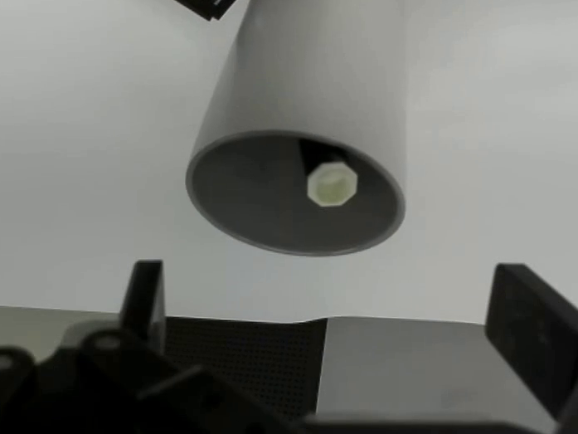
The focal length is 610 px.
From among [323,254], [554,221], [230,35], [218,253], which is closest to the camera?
[323,254]

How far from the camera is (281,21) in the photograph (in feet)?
0.778

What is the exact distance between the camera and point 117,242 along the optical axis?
573 mm

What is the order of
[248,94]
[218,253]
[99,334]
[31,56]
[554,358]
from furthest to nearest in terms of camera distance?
1. [218,253]
2. [31,56]
3. [248,94]
4. [554,358]
5. [99,334]

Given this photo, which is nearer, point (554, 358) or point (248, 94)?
point (554, 358)

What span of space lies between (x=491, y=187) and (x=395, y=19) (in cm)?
19.6

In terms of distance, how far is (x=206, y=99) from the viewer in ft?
1.245

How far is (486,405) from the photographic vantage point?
0.882 m

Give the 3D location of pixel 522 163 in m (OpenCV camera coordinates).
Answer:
(0.141, -0.033, 0.394)

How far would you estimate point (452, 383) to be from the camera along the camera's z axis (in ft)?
2.963

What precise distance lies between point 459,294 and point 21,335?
0.975m

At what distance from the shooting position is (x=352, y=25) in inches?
9.21

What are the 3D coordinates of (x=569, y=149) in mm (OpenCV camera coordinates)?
(162, -39, 378)

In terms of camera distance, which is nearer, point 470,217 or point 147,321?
point 147,321

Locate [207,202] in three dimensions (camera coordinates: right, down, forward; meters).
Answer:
(-0.034, -0.006, 0.249)

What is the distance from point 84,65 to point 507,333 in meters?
0.304

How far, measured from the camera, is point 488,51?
1.058 ft

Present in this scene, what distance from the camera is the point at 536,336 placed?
14.5cm

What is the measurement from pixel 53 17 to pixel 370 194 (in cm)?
22.1

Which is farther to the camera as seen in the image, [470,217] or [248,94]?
[470,217]

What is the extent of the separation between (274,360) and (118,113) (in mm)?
636

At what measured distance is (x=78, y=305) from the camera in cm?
74.0

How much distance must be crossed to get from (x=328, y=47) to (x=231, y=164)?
0.059 m
